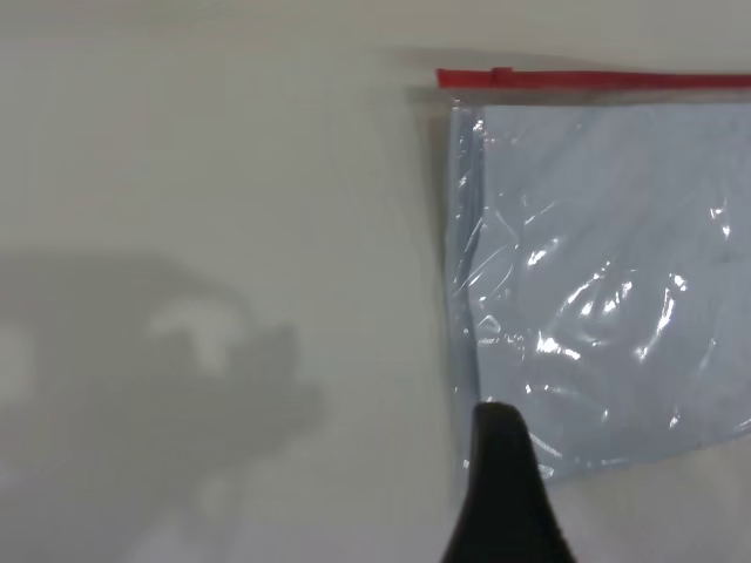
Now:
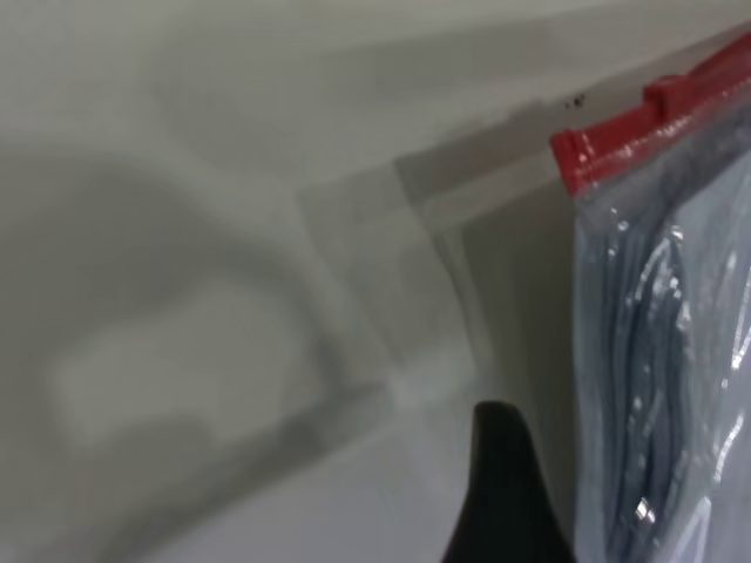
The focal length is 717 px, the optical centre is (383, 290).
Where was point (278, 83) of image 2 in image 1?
[371, 63]
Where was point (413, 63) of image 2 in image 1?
[427, 67]
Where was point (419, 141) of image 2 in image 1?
[422, 96]
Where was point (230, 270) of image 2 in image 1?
[338, 119]
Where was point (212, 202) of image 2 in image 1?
[338, 95]
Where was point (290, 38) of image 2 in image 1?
[379, 49]
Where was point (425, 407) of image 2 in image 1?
[401, 194]
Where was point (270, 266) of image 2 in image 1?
[352, 122]
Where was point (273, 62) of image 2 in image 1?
[371, 56]
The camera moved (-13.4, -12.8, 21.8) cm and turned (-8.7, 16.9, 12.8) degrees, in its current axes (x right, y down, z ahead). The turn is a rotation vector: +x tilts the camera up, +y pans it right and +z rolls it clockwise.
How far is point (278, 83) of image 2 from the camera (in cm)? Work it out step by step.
Match in image 1: (371, 63)
Lens distortion: small
Corrected for the turn = (371, 63) rotated by (8.7, -16.9, -12.8) degrees = (74, -48)
Disparity in x = 74 - 278 = -204 px
Pixels from centre = 74 - 383 = -309 px
Depth = (focal length × move right - pixels from centre × move ahead) / disparity = (717 × (-13.4) - (-309) × 21.8) / (-204) = (-9607.8 - (-6736.2)) / (-204) = -2871.6 / (-204) = 14.1 cm
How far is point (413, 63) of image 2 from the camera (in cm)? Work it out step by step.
Match in image 1: (427, 67)
Lens distortion: small
Corrected for the turn = (427, 67) rotated by (8.7, -16.9, -12.8) degrees = (140, -50)
Disparity in x = 140 - 413 = -273 px
Pixels from centre = 140 - 383 = -243 px
Depth = (focal length × move right - pixels from centre × move ahead) / disparity = (717 × (-13.4) - (-243) × 21.8) / (-273) = (-9607.8 - (-5297.4)) / (-273) = -4310.4 / (-273) = 15.8 cm
